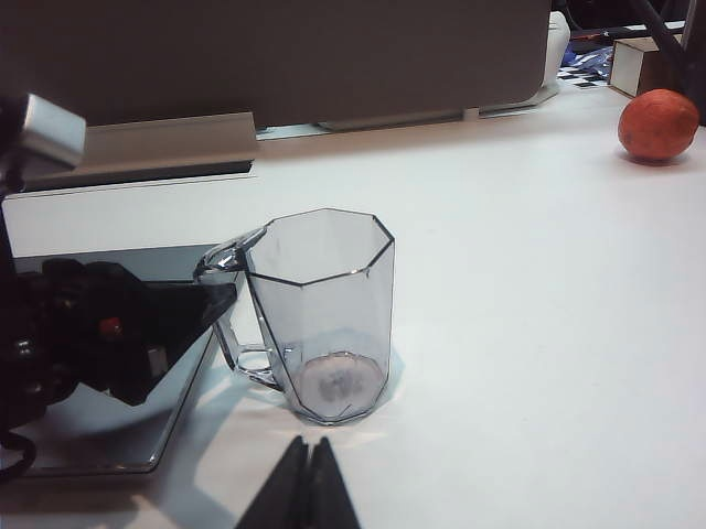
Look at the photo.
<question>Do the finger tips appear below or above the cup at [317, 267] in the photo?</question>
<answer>Below.</answer>
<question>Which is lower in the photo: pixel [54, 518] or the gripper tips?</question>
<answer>Pixel [54, 518].</answer>
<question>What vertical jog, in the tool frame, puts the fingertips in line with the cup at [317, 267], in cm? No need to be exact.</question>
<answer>Down 8 centimeters.</answer>
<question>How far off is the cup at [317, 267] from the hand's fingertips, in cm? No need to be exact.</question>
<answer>Roughly 21 centimeters.</answer>
